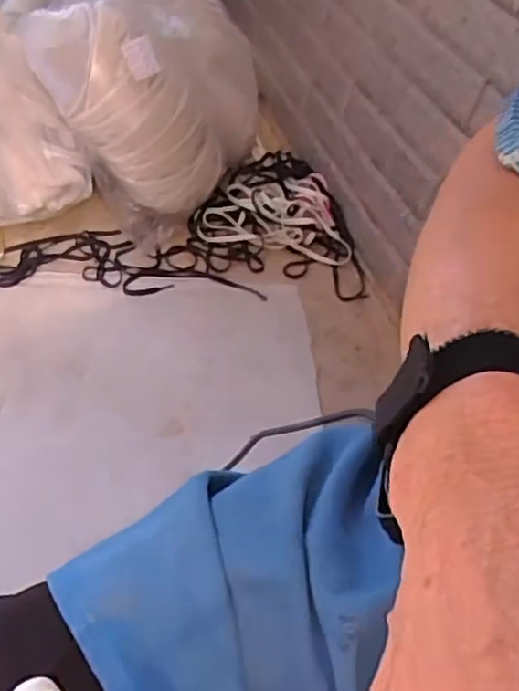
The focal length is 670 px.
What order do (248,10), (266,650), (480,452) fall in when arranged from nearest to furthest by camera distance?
(480,452)
(266,650)
(248,10)

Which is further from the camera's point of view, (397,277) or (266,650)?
(397,277)

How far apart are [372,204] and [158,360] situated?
38.4 cm

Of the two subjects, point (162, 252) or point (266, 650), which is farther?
point (162, 252)

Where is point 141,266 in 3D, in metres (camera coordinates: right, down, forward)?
(-0.182, -0.120, 0.996)

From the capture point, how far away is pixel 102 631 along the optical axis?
0.29m

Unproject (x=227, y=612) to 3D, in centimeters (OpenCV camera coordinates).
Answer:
(-1.6, 12.0, 30.8)

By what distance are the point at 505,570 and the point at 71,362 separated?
2.482 feet

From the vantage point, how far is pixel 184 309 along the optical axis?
95.3 cm

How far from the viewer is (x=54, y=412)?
2.629 feet

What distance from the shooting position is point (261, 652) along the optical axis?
31.5 cm

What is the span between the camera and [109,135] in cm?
92.6

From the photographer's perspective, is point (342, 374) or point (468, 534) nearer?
point (468, 534)

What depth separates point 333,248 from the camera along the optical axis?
107.3 centimetres

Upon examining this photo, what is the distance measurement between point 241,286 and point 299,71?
44.4 cm

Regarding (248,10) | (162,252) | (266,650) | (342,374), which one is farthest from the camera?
(248,10)

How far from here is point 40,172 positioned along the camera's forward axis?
962mm

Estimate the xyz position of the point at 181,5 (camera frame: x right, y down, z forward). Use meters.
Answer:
(-0.126, -0.537, 1.027)

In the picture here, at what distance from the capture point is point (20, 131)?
958 mm

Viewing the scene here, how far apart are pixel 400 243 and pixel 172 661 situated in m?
0.78

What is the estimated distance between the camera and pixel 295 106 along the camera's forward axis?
47.31 inches

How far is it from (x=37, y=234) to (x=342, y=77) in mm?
543

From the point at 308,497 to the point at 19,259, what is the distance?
0.76 m
